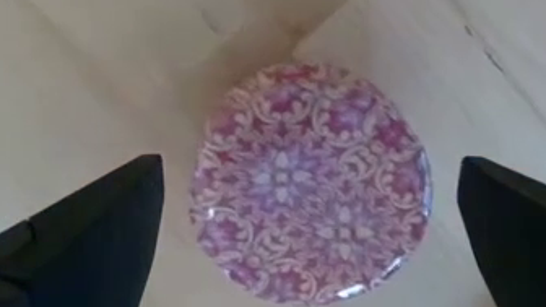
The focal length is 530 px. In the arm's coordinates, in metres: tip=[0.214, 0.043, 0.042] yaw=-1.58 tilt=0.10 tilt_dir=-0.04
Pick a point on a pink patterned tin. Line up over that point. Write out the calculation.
Pink patterned tin: at (312, 181)
Where the gripper would land: (311, 148)
Error right in the image: about 0.000 m
Error up in the image: about -0.008 m
Image right, in the arm's axes = (cos(yaw), sin(yaw)) = (cos(-1.58), sin(-1.58)) = (-0.009, -1.000)
Image up, in the arm's axes = (-sin(yaw), cos(yaw)) = (1.000, -0.009)
Move = error right * image right + error up * image up = 0.000 * (-0.009, -1.000) + (-0.008) * (1.000, -0.009) = (-0.008, 0.000) m
Target = tip + move = (0.214, 0.043) + (-0.008, 0.000) = (0.206, 0.043) m
Distance to move = sqrt((-0.008)^2 + 0.000^2) = 0.008 m
Lined up to begin with (within 0.02 m)? 0.008 < 0.02, so yes
